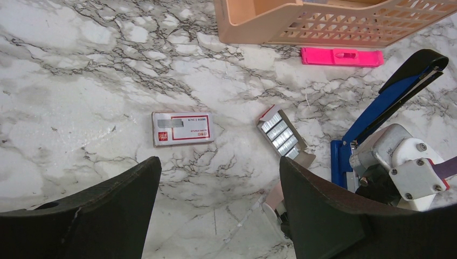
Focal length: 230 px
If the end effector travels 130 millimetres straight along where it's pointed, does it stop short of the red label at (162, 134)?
No

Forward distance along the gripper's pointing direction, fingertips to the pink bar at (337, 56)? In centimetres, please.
Still 24.3 centimetres.

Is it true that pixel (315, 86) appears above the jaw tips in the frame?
Yes.

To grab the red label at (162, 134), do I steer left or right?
Left!

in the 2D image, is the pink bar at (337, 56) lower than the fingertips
No.

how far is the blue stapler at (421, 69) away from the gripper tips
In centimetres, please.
Around 24.3 centimetres to the blue stapler at (421, 69).

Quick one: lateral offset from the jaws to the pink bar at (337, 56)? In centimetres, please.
17.7 centimetres to the right, more or less.

